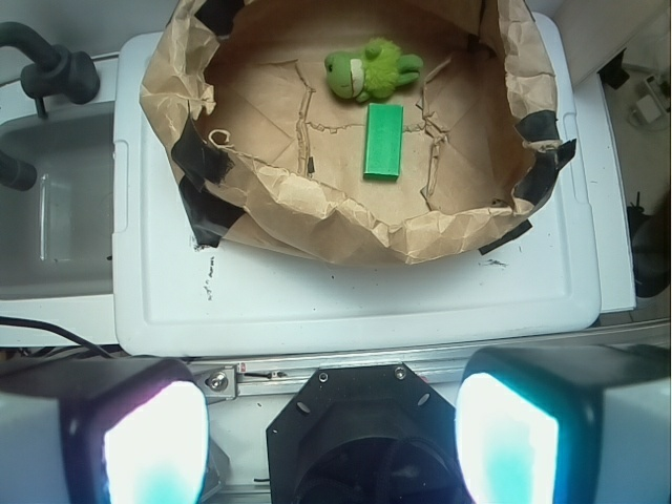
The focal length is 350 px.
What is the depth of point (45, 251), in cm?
28.4
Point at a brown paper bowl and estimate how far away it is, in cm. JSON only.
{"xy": [315, 216], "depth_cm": 18.6}
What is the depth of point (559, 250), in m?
0.280
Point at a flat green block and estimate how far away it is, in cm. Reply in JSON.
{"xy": [382, 141], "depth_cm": 28.2}
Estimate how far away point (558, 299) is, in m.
0.276
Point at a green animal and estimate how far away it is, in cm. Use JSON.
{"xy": [370, 71], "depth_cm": 26.9}
